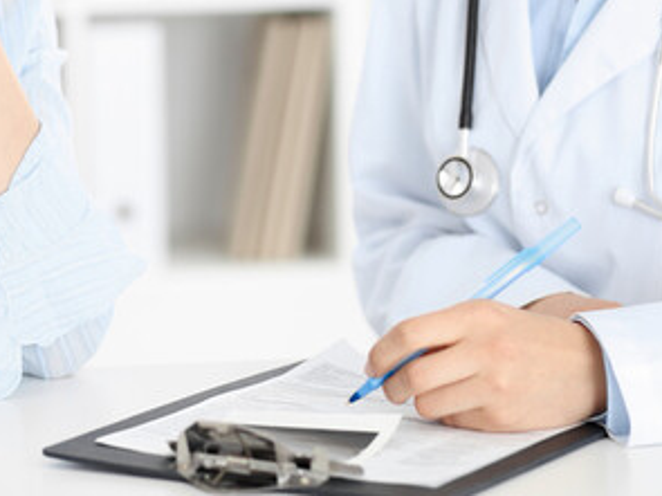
Which lies at the greater depth: the spot at pixel (503,218) or the white paper form at (328,398)?
Options: the white paper form at (328,398) | the spot at pixel (503,218)
=> the spot at pixel (503,218)
What's the depth of the spot at pixel (620,32) in this frame?
Options: 152 cm | 242 cm
=> 152 cm
Need depth of the spot at pixel (1,281) from the camera.
Options: 57 cm | 90 cm | 222 cm | 142 cm
=> 142 cm
